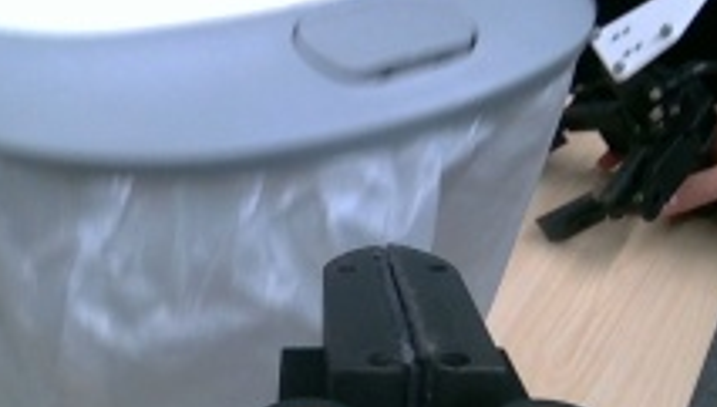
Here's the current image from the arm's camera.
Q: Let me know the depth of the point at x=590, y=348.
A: about 0.433 meters
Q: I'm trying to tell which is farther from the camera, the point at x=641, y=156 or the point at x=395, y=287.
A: the point at x=641, y=156
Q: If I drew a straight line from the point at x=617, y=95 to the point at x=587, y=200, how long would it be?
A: about 0.080 meters
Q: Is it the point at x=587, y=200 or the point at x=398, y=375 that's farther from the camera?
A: the point at x=587, y=200
